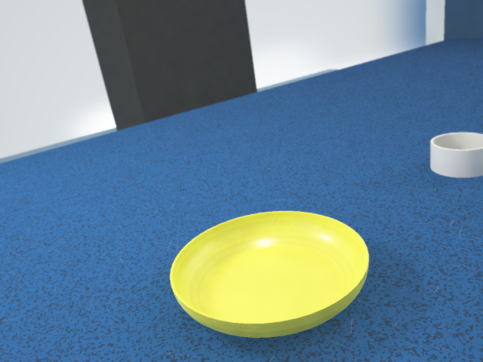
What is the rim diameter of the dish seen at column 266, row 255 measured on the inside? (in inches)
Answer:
5.4 inches
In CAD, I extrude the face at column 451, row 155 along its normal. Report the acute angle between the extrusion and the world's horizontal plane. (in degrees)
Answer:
1°
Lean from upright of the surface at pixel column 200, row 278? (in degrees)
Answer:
60°
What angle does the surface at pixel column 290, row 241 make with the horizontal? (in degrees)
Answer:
30°
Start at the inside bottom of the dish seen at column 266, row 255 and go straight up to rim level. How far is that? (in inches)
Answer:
0.9 inches
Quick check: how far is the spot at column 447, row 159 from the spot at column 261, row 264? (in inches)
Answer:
9.3 inches
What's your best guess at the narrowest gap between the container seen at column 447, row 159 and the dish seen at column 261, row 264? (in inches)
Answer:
7.0 inches
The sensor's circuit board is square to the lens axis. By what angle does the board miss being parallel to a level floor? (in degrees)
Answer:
68°
